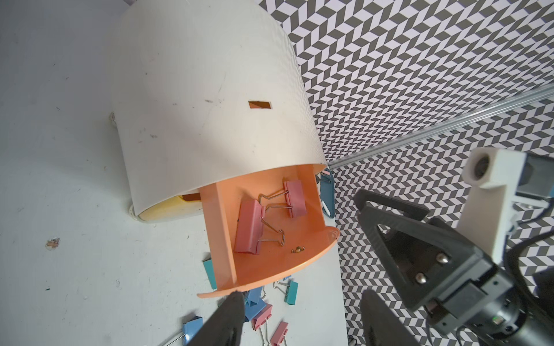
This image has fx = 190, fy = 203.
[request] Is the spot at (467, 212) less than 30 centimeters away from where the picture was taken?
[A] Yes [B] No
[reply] [A]
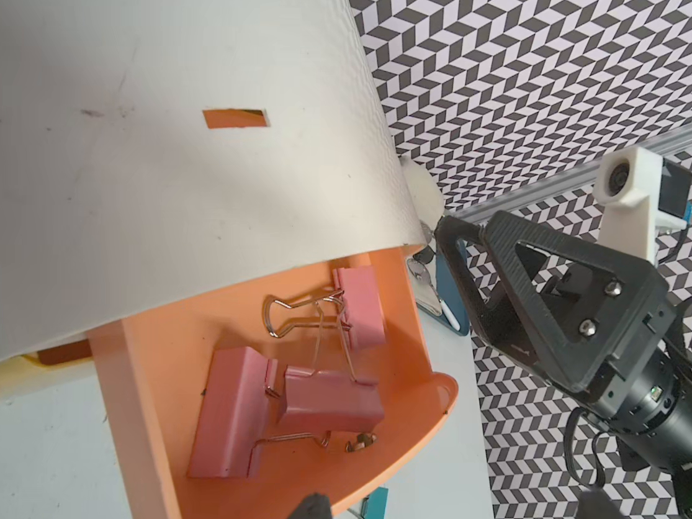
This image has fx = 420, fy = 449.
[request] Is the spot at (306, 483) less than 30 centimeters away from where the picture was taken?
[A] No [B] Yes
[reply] [B]
